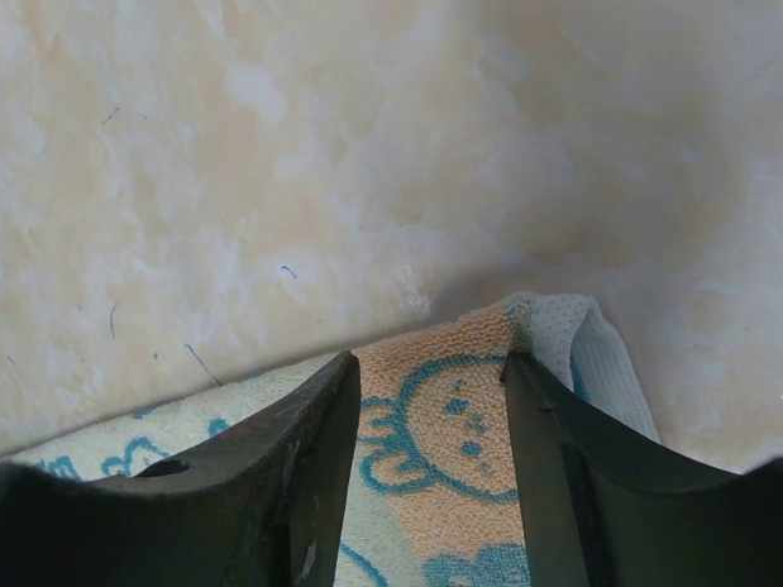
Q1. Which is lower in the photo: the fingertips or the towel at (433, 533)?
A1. the towel at (433, 533)

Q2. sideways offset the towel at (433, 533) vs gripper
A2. 0.2 centimetres left

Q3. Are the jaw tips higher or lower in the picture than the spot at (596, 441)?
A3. higher

